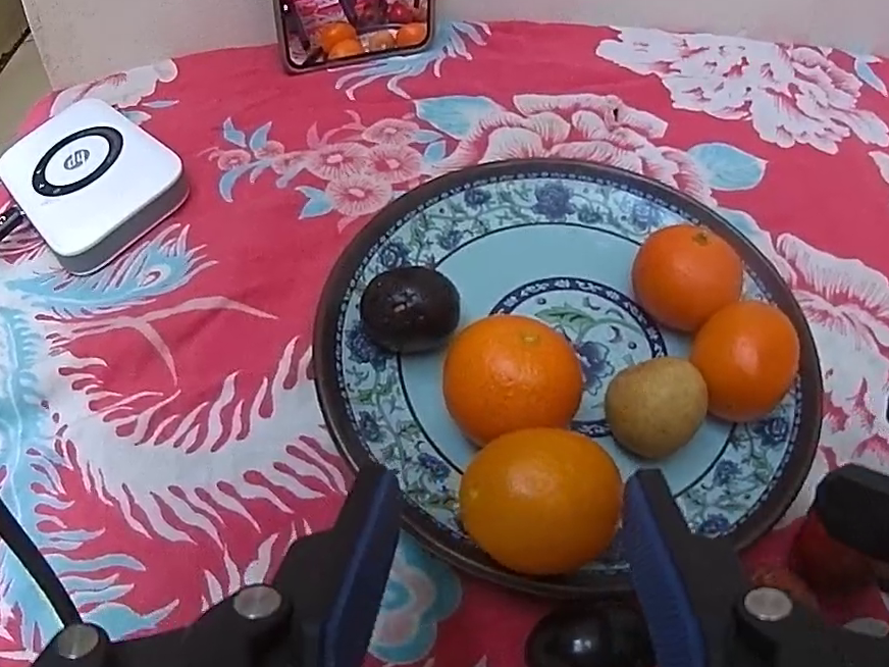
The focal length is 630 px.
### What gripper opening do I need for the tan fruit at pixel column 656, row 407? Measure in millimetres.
27 mm

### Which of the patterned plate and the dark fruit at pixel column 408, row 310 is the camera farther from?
the patterned plate

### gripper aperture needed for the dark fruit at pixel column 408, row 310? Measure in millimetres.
28 mm

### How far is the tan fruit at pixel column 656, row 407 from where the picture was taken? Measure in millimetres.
149 mm

